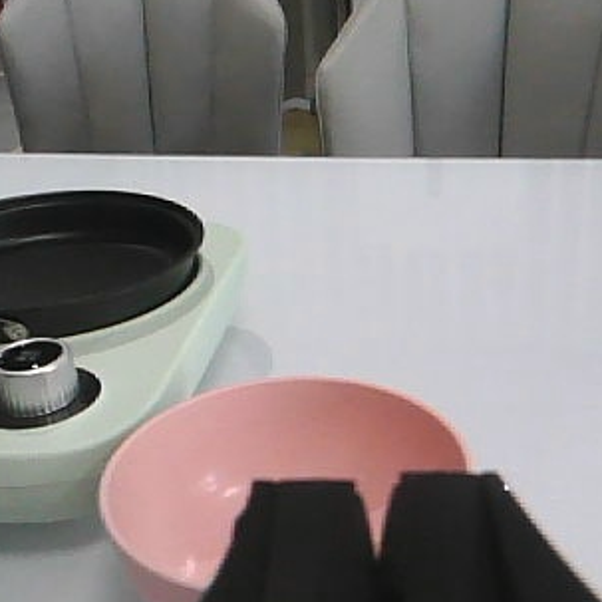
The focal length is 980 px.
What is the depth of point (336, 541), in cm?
9.7
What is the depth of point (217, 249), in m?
0.548
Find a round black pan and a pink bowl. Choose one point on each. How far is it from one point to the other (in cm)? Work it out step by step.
Round black pan: pixel (78, 261), depth ≈ 54.8 cm
Pink bowl: pixel (175, 483), depth ≈ 37.7 cm
Gap across the image ≈ 12.4 cm
Depth gap = 54.8 - 37.7 = 17.1 cm
Total distance = sqrt(gap across the image^2 + depth gap^2) = sqrt(12.4^2 + 17.1^2) = 21.1 cm
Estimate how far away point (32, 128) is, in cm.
169.4
